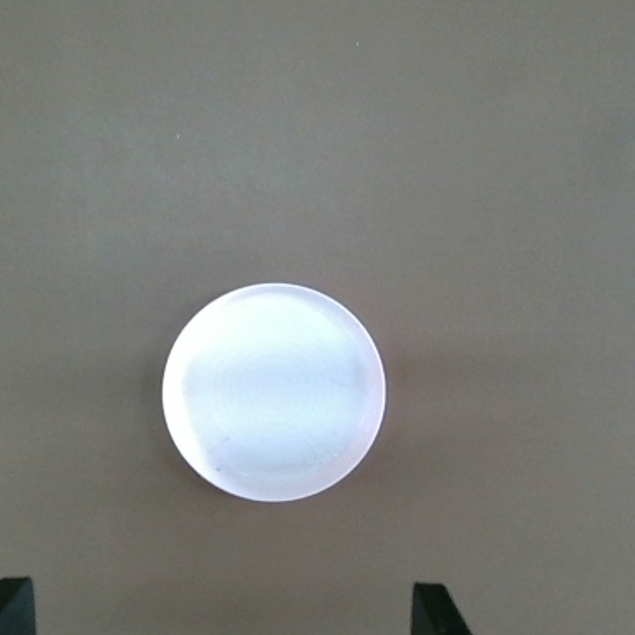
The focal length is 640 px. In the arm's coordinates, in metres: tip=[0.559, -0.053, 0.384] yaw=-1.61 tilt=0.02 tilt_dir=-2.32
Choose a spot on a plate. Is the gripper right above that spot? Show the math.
Plate: pixel (272, 373)
Spot straight below the gripper: (245, 375)
Gap right in the image ~ 0.023 m
Gap up in the image ~ 0.001 m
Image right, in the arm's axes = (cos(yaw), sin(yaw)) = (cos(-1.61), sin(-1.61)) = (-0.039, -0.999)
Image up, in the arm's axes = (-sin(yaw), cos(yaw)) = (0.999, -0.039)
Move = gap right * image right + gap up * image up = 0.023 * (-0.039, -0.999) + 0.001 * (0.999, -0.039) = (0.000, -0.023) m
Target = tip + move = (0.559, -0.053) + (0.000, -0.023) = (0.559, -0.076) m
Length of the move = sqrt(0.000**2 + (-0.023)**2) = 0.023 m
Lined up (within 0.02 m)? 0.023 >= 0.02, so no
